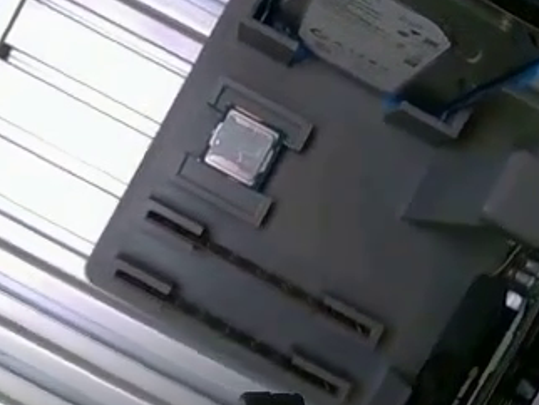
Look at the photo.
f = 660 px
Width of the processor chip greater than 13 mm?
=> Yes
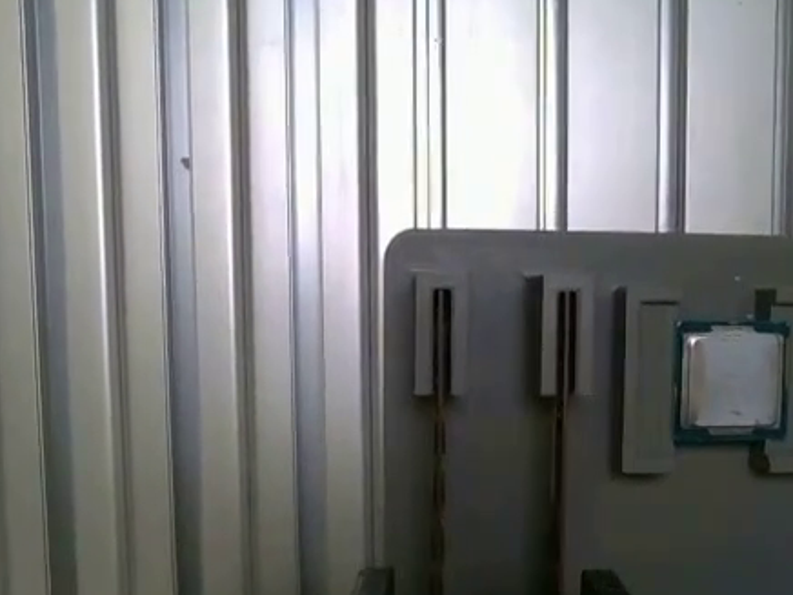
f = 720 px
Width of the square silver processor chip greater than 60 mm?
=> No
